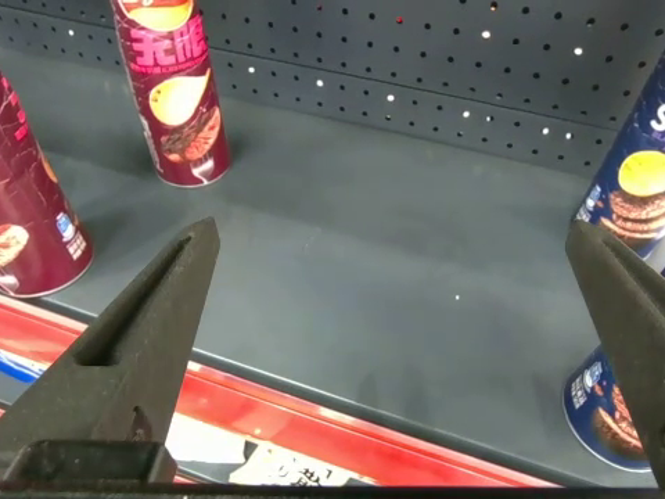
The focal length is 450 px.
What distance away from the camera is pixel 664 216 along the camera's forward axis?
312 mm

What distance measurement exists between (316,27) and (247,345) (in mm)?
296

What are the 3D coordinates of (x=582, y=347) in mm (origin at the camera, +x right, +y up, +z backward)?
(166, -65, -295)

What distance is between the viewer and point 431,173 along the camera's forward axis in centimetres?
42.1

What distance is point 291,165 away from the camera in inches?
16.79

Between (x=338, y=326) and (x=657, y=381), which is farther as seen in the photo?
(x=338, y=326)

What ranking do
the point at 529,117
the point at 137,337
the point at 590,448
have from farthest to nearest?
the point at 529,117 → the point at 590,448 → the point at 137,337

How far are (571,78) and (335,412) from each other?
1.068 ft

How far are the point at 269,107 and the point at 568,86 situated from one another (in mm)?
292

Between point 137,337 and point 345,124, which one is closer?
point 137,337

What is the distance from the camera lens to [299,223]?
37.2cm

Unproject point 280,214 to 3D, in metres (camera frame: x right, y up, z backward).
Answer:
(-0.043, 0.029, -0.379)

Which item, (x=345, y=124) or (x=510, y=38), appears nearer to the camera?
(x=510, y=38)

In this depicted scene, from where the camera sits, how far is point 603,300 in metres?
0.107

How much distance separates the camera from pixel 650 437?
8.7cm

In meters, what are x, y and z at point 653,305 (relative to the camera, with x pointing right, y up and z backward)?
(0.065, -0.011, -0.090)

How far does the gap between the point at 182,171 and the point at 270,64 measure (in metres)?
0.154

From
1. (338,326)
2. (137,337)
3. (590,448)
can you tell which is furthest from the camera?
(338,326)

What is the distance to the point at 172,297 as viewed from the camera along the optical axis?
0.097 meters

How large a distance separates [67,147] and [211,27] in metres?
0.180

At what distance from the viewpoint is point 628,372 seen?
0.095 meters

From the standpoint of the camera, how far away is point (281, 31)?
0.433 metres

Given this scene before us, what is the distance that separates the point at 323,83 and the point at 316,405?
31.8cm
